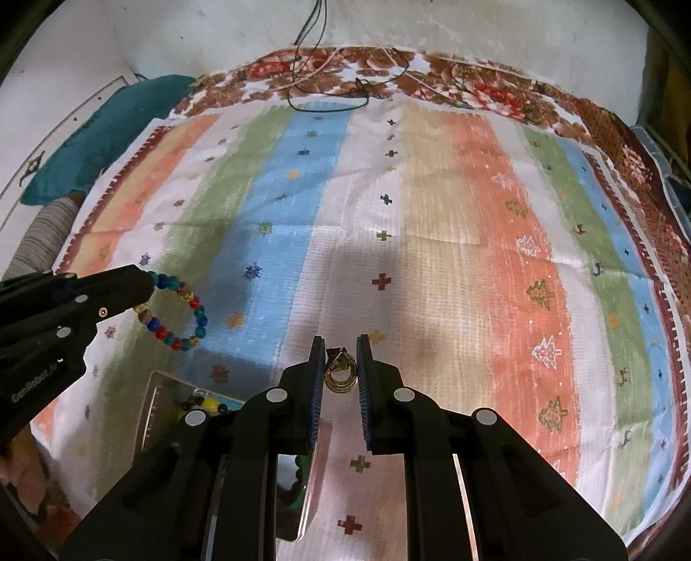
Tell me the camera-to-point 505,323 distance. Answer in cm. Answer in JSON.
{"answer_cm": 23.0}

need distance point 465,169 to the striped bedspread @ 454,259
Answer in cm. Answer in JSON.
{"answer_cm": 18.6}

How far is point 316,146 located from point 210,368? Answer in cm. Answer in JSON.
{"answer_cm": 36.3}

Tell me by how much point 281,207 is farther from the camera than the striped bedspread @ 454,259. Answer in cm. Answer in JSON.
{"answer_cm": 5.6}

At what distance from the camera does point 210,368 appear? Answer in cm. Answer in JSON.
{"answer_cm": 22.6}

